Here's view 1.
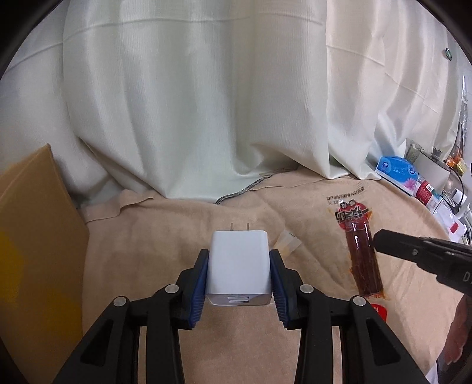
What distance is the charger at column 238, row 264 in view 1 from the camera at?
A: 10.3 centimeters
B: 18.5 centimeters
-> A
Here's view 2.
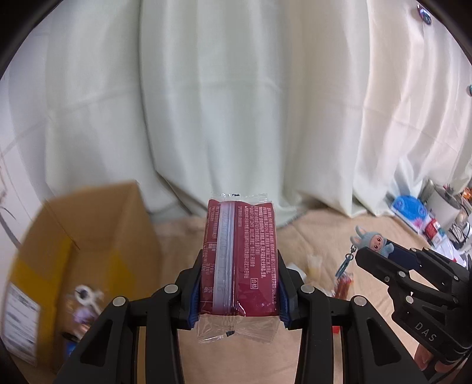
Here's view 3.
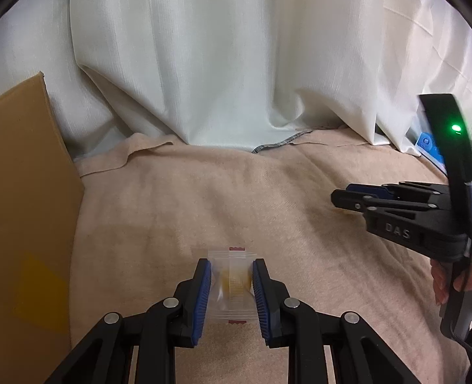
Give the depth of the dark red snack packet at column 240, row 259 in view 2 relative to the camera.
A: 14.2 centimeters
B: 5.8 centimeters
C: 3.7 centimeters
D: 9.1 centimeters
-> D
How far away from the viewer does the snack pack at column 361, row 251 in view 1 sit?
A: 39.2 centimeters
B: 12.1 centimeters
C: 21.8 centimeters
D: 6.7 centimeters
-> B
